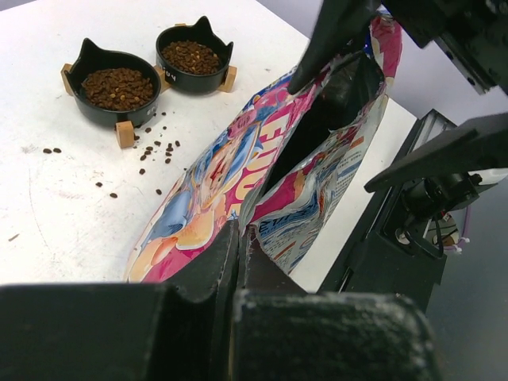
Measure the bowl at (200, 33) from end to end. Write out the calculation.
True size ≈ 13.2 cm
Edge pixels: (162, 69), (233, 44)
Size in pixels = √((233 − 162)² + (69 − 44)²) = 75 px
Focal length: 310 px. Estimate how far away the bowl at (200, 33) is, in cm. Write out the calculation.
Distance from the camera = focal length × true size / size in pixels = 310 × 13.2 / 75 = 54.6 cm
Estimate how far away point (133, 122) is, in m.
0.47
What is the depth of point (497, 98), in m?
0.65
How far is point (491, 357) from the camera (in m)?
0.48
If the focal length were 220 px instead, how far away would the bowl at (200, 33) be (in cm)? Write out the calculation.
Distance from the camera = focal length × true size / size in pixels = 220 × 13.2 / 75 = 38.7 cm
